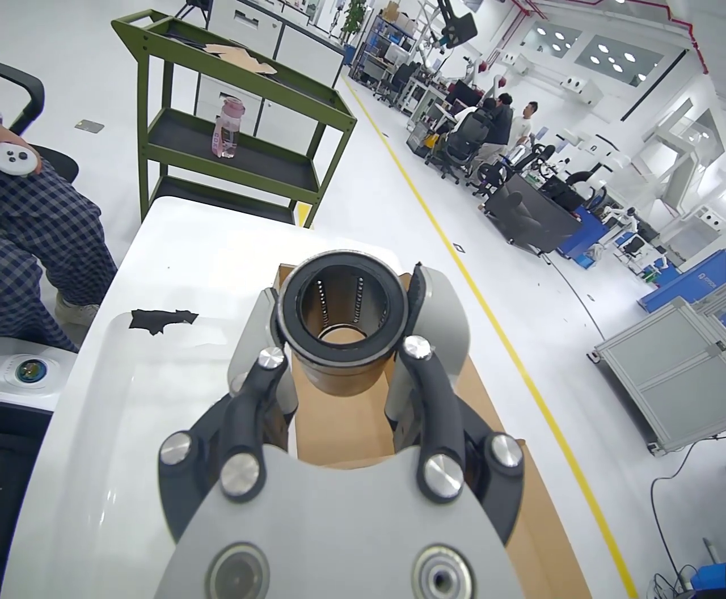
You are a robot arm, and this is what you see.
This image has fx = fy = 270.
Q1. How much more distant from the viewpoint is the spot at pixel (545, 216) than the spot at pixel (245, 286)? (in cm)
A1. Estimated 251.7 cm.

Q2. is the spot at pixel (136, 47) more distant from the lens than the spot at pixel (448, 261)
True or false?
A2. false

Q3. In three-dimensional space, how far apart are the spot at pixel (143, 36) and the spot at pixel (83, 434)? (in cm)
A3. It's about 93.5 cm.

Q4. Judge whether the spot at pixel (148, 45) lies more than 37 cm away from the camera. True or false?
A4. true

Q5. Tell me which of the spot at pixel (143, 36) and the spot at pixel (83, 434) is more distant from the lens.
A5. The farther one is the spot at pixel (143, 36).

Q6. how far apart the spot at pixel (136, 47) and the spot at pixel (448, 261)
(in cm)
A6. That's roughly 209.5 cm.

